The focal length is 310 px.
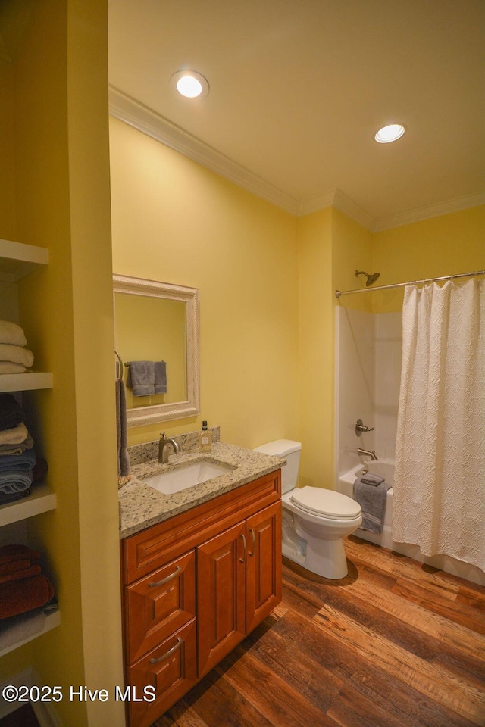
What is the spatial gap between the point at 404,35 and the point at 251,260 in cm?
126

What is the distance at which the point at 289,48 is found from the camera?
1.24 meters

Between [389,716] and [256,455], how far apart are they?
1.12 meters

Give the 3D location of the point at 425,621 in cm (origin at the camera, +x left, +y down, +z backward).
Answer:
(-99, 139, -167)

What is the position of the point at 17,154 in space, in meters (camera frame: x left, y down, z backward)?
(0.85, -0.79, -1.17)

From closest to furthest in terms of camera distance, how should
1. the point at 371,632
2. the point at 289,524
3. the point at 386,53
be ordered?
the point at 386,53 → the point at 371,632 → the point at 289,524

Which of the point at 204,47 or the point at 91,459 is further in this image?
the point at 204,47

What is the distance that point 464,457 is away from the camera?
197 cm

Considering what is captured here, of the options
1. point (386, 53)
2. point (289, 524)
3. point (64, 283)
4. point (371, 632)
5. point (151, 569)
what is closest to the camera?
point (64, 283)

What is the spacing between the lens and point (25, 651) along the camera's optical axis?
1.25 meters

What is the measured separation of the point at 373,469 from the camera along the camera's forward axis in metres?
2.78

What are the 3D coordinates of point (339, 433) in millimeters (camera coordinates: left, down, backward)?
(-770, 559, -2459)

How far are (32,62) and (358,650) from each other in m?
2.74

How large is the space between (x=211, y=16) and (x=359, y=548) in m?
3.06

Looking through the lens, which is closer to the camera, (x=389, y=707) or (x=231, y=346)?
(x=389, y=707)

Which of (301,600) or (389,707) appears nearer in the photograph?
(389,707)

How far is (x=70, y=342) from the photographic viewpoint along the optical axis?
0.88m

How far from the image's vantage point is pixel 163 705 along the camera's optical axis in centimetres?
112

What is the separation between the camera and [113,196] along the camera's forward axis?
58.4 inches

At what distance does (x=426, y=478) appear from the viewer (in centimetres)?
206

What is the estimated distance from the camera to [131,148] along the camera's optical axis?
1.55 metres

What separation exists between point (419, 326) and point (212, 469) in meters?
1.70

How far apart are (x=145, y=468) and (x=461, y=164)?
8.82ft
